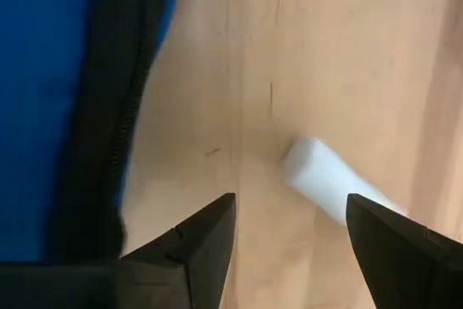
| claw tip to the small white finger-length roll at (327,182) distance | 4.0 cm |
